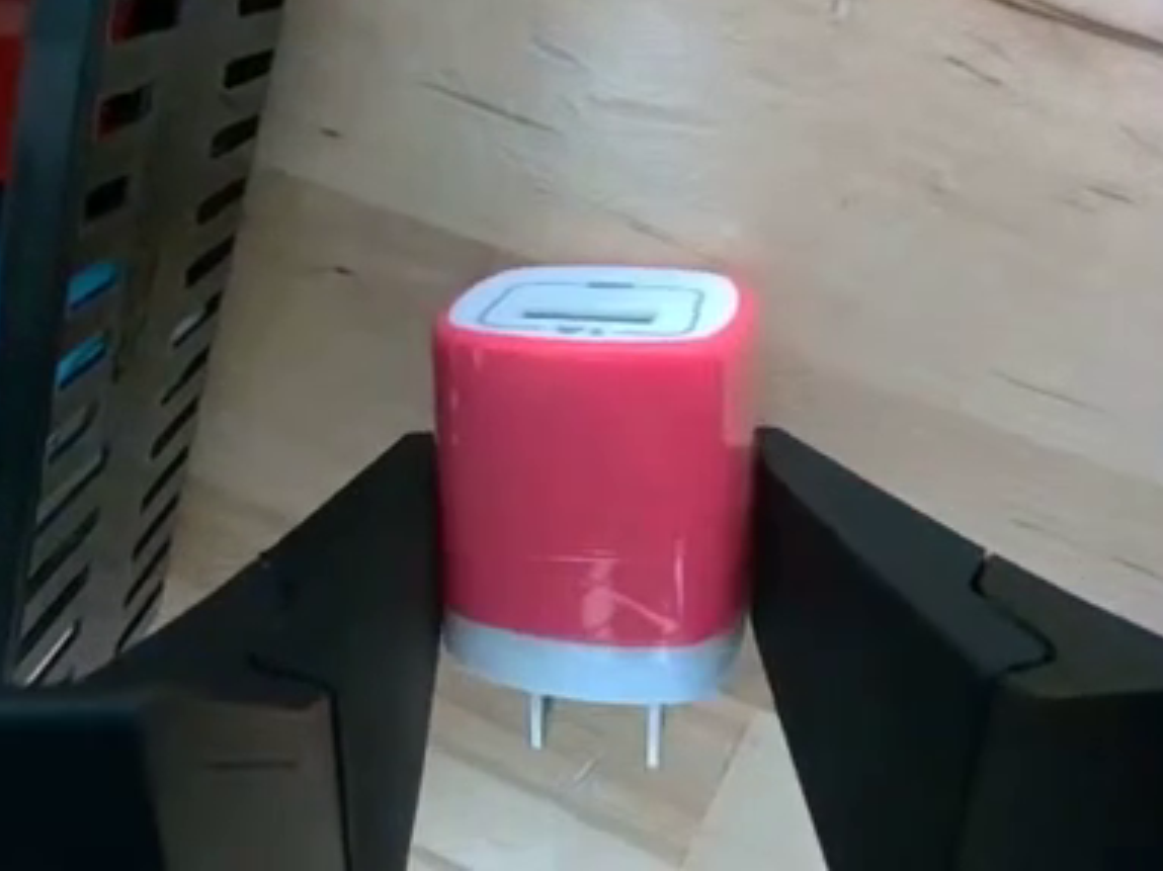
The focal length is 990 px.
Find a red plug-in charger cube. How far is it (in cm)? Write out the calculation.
Pixel: (593, 484)
Edges: (441, 512), (751, 517)
Span in the image = sqrt((751 - 441)^2 + (517 - 512)^2) = 310 px
Physical span: about 2.9 cm
Depth = focal length * physical span / span in the image = 990 * 2.9 / 310 = 9.3 cm
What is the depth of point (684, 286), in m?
0.099
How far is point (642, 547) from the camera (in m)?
0.088
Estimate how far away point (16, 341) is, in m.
0.072
